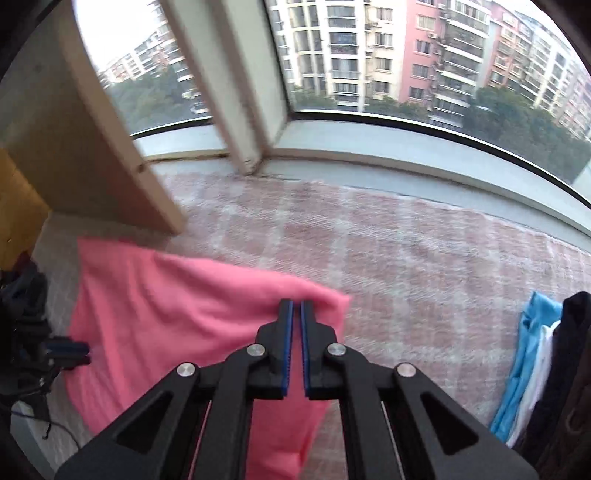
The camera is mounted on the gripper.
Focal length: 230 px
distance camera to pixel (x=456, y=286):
135 millimeters
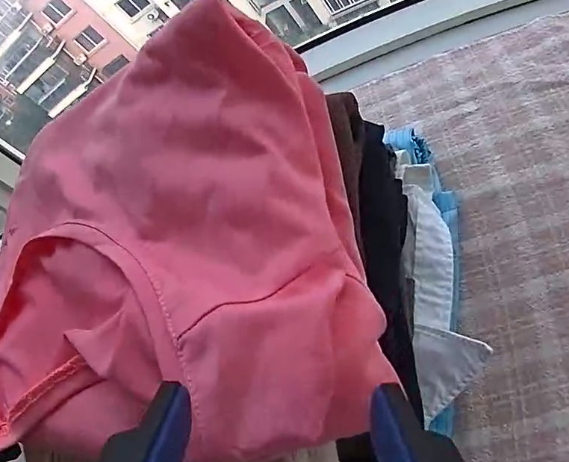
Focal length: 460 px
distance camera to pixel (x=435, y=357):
216 millimeters
